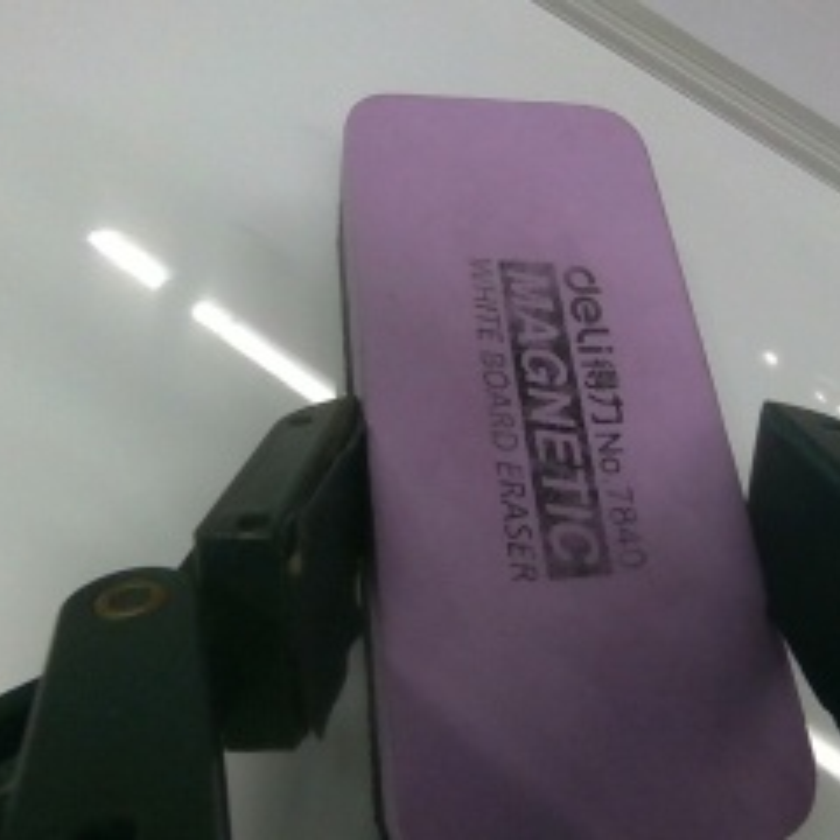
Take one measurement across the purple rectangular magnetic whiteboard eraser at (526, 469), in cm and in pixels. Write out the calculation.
True size ≈ 4.3 cm
Edge pixels: (372, 480), (728, 457)
Apparent size = √((728 - 372)² + (480 - 457)²) = 357 px
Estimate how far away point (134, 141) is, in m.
0.138
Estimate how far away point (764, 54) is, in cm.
20.2
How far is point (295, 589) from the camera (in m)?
0.069
